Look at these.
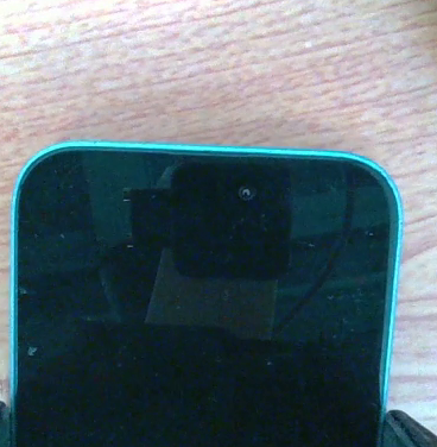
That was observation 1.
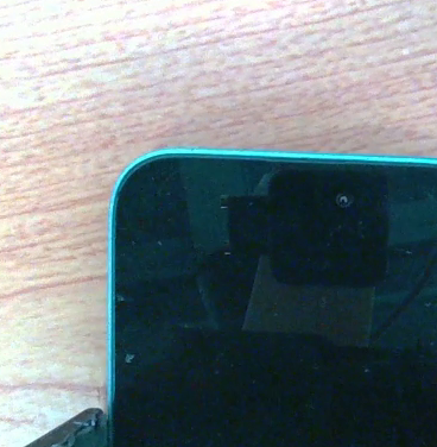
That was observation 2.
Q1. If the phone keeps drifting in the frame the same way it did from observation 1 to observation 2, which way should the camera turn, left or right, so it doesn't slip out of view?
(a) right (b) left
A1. a

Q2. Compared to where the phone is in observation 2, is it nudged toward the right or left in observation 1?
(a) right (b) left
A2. b

